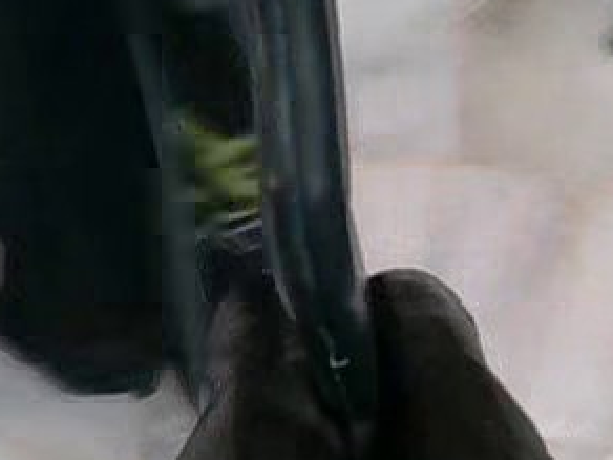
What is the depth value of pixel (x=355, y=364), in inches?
around 2.8 in
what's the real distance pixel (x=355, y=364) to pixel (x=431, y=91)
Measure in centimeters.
around 85.7 cm
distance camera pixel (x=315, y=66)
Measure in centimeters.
around 7.1 cm
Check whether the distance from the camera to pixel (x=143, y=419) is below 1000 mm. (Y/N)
Y
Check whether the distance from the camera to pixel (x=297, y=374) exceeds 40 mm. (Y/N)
Y
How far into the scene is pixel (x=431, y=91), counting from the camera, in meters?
around 0.904 m
